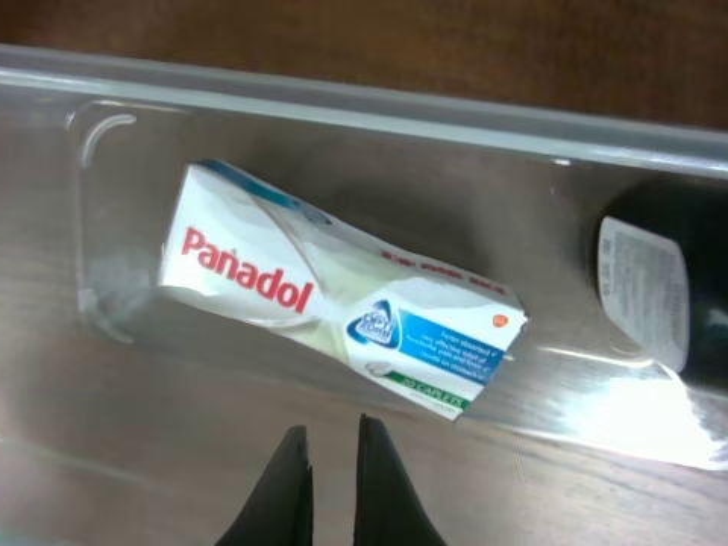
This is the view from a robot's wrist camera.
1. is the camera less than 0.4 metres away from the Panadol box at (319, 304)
Yes.
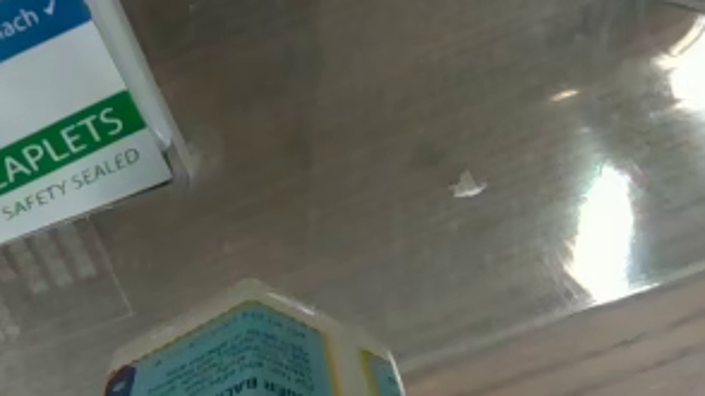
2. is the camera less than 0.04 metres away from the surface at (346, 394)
No.
